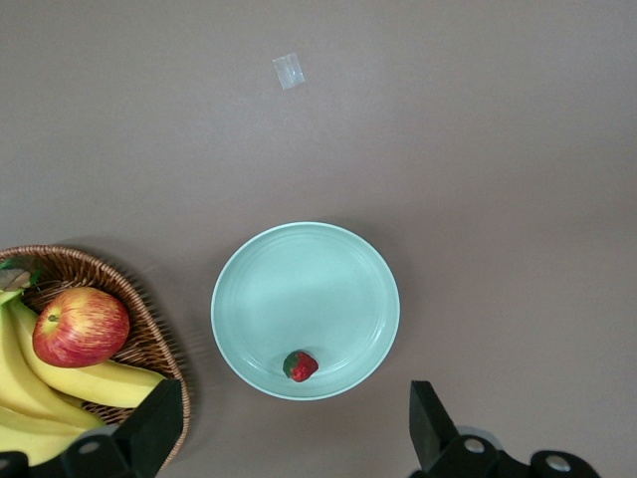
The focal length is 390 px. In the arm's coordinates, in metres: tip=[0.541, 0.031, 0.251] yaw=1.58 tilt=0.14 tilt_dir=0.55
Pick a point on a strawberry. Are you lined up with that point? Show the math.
Strawberry: pixel (300, 365)
Going straight down, the gripper lands at: (294, 252)
Offset right in the image ≈ 0.002 m
Offset up in the image ≈ -0.117 m
Image right, in the arm's axes = (cos(yaw), sin(yaw)) = (cos(1.58), sin(1.58)) = (-0.009, 1.000)
Image up, in the arm's axes = (-sin(yaw), cos(yaw)) = (-1.000, -0.009)
Move = offset right · image right + offset up · image up = 0.002 · (-0.009, 1.000) + (-0.117) · (-1.000, -0.009) = (0.117, 0.003) m
New position = tip + move = (0.541, 0.031) + (0.117, 0.003) = (0.658, 0.034) m
Length of the move = √(0.117² + 0.003²) = 0.117 m
Lined up (within 0.02 m)? 0.117 ≥ 0.02, so no
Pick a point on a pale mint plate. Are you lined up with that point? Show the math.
Pale mint plate: pixel (306, 286)
Going straight down, the gripper lands at: (294, 252)
Offset right in the image ≈ 0.012 m
Offset up in the image ≈ -0.037 m
Image right, in the arm's axes = (cos(yaw), sin(yaw)) = (cos(1.58), sin(1.58)) = (-0.009, 1.000)
Image up, in the arm's axes = (-sin(yaw), cos(yaw)) = (-1.000, -0.009)
Move = offset right · image right + offset up · image up = 0.012 · (-0.009, 1.000) + (-0.037) · (-1.000, -0.009) = (0.037, 0.012) m
New position = tip + move = (0.541, 0.031) + (0.037, 0.012) = (0.578, 0.043) m
Length of the move = √(0.037² + 0.012²) = 0.039 m
Lined up (within 0.02 m)? 0.039 ≥ 0.02, so no
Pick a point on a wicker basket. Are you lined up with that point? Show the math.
Wicker basket: pixel (70, 268)
Going straight down, the gripper lands at: (294, 252)
Offset right in the image ≈ -0.222 m
Offset up in the image ≈ -0.003 m
Image right, in the arm's axes = (cos(yaw), sin(yaw)) = (cos(1.58), sin(1.58)) = (-0.009, 1.000)
Image up, in the arm's axes = (-sin(yaw), cos(yaw)) = (-1.000, -0.009)
Move = offset right · image right + offset up · image up = -0.222 · (-0.009, 1.000) + (-0.003) · (-1.000, -0.009) = (0.005, -0.222) m
New position = tip + move = (0.541, 0.031) + (0.005, -0.222) = (0.546, -0.191) m
Length of the move = √(0.005² + (-0.222)²) = 0.222 m
Lined up (within 0.02 m)? 0.222 ≥ 0.02, so no
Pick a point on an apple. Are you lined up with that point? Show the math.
Apple: pixel (83, 326)
Going straight down, the gripper lands at: (294, 252)
Offset right in the image ≈ -0.187 m
Offset up in the image ≈ -0.041 m
Image right, in the arm's axes = (cos(yaw), sin(yaw)) = (cos(1.58), sin(1.58)) = (-0.009, 1.000)
Image up, in the arm's axes = (-sin(yaw), cos(yaw)) = (-1.000, -0.009)
Move = offset right · image right + offset up · image up = -0.187 · (-0.009, 1.000) + (-0.041) · (-1.000, -0.009) = (0.043, -0.187) m
New position = tip + move = (0.541, 0.031) + (0.043, -0.187) = (0.584, -0.156) m
Length of the move = √(0.043² + (-0.187)²) = 0.192 m
Lined up (within 0.02 m)? 0.192 ≥ 0.02, so no
